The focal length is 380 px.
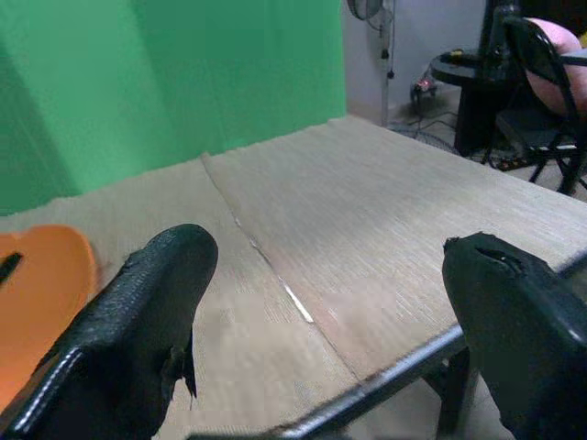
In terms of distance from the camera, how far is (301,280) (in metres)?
0.260

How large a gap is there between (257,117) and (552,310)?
1.495 feet

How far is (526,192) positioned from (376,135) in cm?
19.3

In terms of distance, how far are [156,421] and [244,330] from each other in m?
0.160

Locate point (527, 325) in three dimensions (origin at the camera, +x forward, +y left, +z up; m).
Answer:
(0.066, -0.041, -0.019)

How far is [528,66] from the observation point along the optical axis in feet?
3.397

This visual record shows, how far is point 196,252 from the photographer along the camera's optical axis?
90 mm

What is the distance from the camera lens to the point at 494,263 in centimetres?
7.7

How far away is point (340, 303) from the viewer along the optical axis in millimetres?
238

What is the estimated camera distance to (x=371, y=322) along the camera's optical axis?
22.3 centimetres

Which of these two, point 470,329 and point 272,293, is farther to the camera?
point 272,293

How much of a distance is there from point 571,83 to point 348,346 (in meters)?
1.075

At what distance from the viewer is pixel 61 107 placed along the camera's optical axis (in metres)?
0.389

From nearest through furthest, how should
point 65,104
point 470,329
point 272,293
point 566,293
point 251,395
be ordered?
1. point 566,293
2. point 470,329
3. point 251,395
4. point 272,293
5. point 65,104

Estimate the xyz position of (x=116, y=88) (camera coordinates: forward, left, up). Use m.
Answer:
(0.402, 0.194, 0.145)

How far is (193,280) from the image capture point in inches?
3.43

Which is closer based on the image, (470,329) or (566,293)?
(566,293)

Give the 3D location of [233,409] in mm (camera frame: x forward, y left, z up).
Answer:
(187, 31, -94)

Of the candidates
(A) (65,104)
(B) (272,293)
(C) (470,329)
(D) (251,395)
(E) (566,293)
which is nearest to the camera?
(E) (566,293)

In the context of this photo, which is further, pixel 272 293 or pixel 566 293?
pixel 272 293

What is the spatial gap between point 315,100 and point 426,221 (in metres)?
0.272

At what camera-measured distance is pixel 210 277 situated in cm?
10.2

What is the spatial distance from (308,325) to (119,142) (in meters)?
0.329
